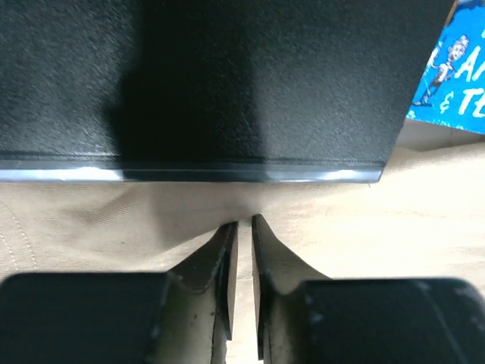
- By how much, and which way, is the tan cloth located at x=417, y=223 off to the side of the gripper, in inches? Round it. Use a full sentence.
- For the fingers to line up with the tan cloth located at x=417, y=223, the hand should shift 4 in right.
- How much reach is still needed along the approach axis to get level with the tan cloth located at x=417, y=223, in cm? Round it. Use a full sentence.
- Along the gripper's pointing direction, the tan cloth located at x=417, y=223 lies ahead of the fingertips by 2 cm.
